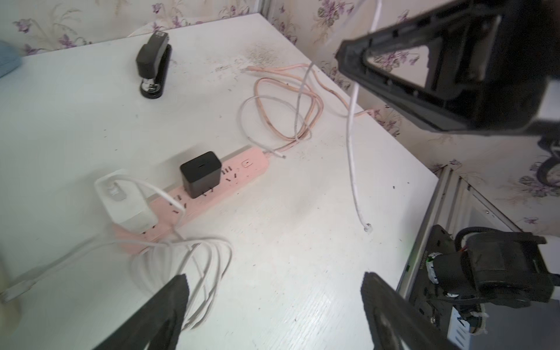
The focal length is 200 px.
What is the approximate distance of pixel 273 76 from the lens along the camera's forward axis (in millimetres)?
504

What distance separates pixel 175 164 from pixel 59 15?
1.114ft

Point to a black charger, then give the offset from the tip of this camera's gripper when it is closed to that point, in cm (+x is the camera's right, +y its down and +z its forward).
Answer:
(200, 174), offset (-9.6, -4.8, 15.1)

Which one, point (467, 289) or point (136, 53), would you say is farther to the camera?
point (136, 53)

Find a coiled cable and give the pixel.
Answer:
(208, 243)

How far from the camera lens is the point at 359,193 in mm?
416

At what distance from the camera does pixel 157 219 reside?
251 mm

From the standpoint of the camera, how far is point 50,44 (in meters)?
0.37

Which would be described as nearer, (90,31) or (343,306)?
(343,306)

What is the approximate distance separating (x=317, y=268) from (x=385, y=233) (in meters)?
0.17

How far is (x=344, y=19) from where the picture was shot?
554mm

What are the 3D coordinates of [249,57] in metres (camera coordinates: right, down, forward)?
(-0.071, -0.280, 0.511)

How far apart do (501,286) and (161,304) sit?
1.347ft

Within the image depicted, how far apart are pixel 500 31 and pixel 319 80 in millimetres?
469

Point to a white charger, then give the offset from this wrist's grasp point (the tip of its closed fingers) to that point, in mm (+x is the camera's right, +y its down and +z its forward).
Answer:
(127, 203), offset (-155, -20, 110)

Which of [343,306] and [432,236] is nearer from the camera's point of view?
[343,306]

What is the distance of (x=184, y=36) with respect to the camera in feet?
1.55

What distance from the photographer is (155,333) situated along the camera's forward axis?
0.233 feet

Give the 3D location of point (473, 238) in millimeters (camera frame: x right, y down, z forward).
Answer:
(314, 99, 313)

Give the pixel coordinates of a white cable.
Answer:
[350,143]

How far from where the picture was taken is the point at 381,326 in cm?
8.2
